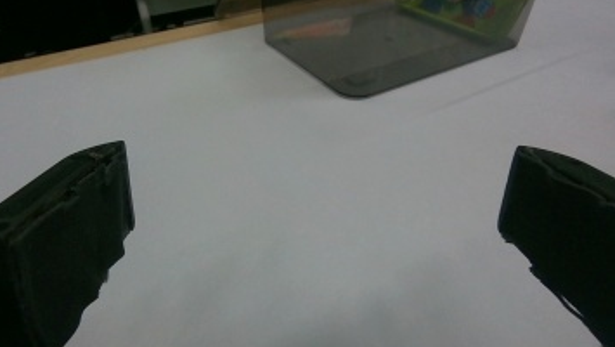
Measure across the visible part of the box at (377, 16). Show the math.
Physical size ≈ 25.3 cm
Opposite edges: (264, 16), (527, 16)
Size in the image = 527 - 264 = 263 px
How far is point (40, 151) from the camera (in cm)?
26.2
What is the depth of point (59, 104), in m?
0.314
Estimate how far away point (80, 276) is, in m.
0.069
